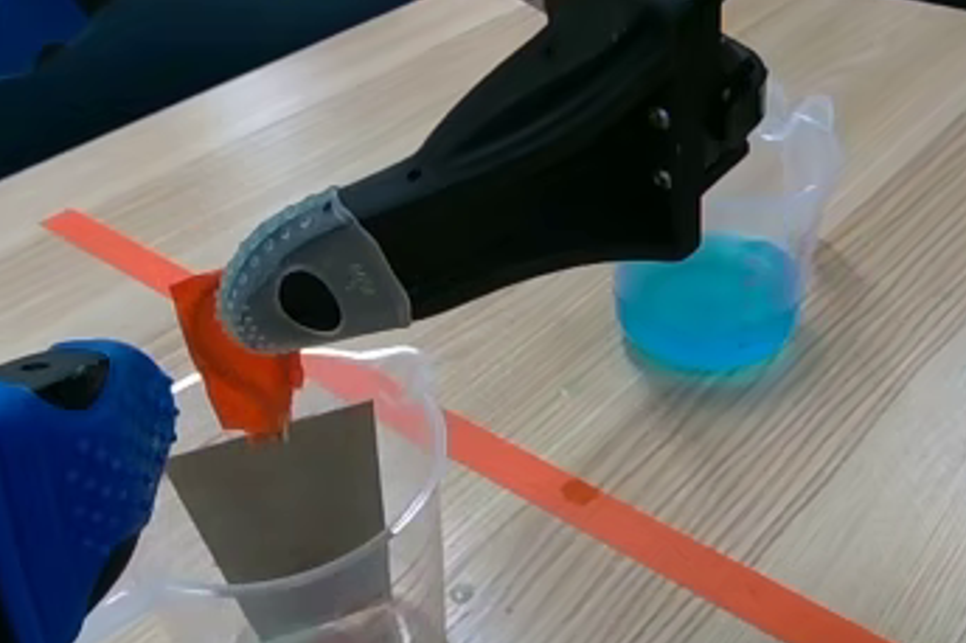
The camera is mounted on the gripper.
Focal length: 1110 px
the blue liquid @ column 711, row 313 breadth: 0.07 meters
